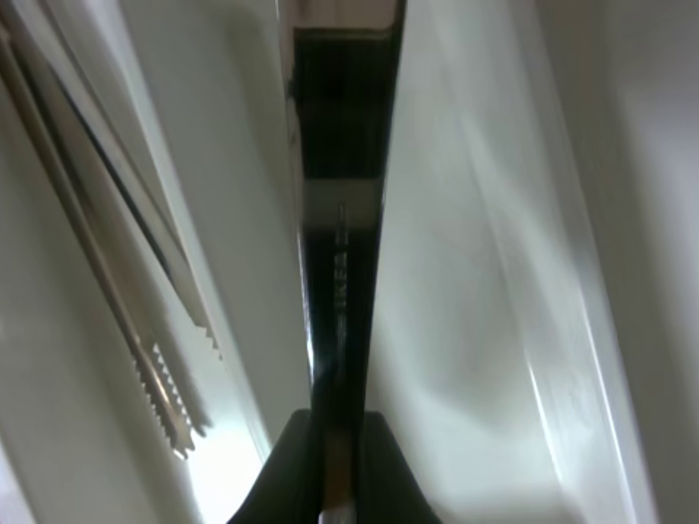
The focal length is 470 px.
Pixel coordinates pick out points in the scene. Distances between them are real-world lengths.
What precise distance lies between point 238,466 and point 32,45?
19.4 cm

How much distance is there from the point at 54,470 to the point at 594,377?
0.207 metres

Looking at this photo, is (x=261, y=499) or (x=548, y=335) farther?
(x=548, y=335)

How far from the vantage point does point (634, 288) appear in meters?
0.167

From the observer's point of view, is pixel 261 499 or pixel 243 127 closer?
pixel 261 499

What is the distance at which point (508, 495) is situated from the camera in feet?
0.631

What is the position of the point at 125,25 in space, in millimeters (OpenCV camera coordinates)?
(-66, -69, 135)

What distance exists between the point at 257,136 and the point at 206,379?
0.103m

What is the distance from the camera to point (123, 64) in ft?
0.454

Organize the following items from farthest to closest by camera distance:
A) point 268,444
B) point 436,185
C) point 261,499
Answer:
point 436,185
point 268,444
point 261,499

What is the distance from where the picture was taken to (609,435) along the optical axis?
17.5cm

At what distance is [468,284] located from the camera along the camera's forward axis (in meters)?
0.181

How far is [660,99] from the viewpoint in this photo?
15.6 centimetres

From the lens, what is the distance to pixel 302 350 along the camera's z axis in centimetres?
18.3

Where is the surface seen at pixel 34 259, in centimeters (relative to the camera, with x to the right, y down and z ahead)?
(-12.9, -0.1, 18.7)

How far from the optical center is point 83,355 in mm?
199

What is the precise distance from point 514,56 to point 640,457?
15.2cm
